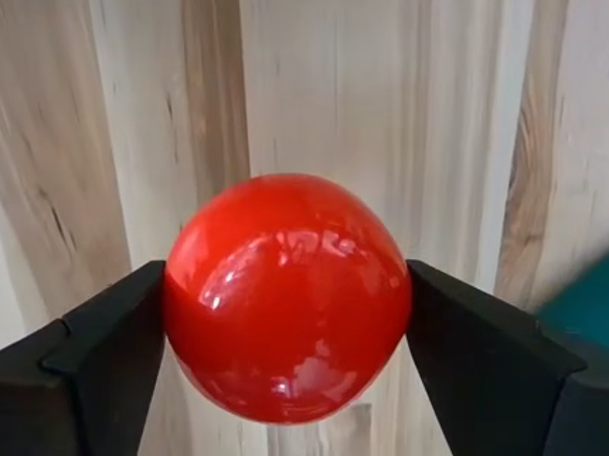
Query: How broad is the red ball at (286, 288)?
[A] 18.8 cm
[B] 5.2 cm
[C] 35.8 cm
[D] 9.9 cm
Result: B
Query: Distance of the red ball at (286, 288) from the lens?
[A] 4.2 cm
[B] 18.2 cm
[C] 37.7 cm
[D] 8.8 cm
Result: D
